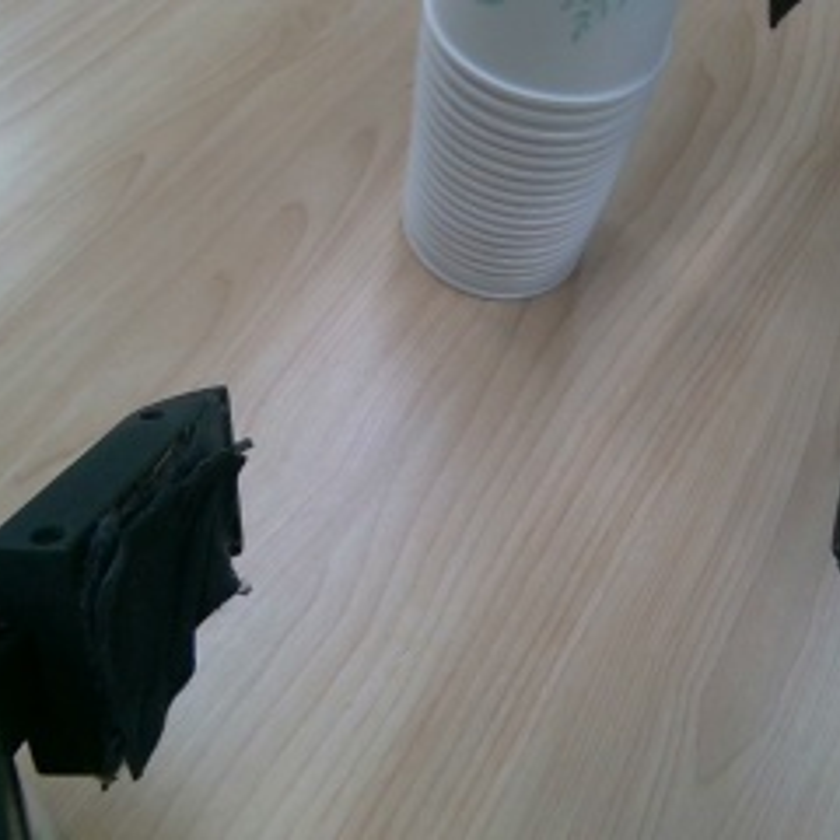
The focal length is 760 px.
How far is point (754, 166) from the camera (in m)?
0.331
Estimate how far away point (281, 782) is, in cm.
21.1
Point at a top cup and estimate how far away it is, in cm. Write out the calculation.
Pixel: (568, 54)
Opposite edges: (446, 52), (666, 52)
Size in pixels = 666 - 446 = 220 px
Actual size ≈ 6.0 cm
Distance from the camera = focal length * actual size / size in pixels = 760 * 6.0 / 220 = 20.7 cm
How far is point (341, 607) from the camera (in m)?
0.232
